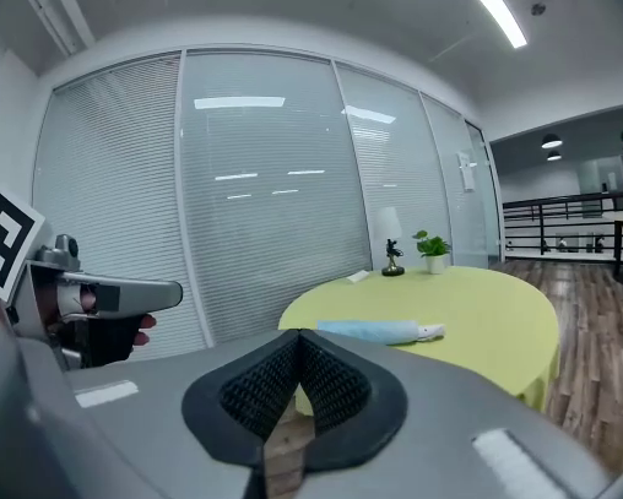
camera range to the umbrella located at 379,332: 0.446 m
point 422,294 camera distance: 0.692 m
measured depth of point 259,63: 0.868 m
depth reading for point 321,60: 1.037 m
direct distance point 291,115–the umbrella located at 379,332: 1.214 m
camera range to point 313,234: 1.089 m
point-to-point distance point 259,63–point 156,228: 1.243 m
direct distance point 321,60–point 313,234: 1.387 m
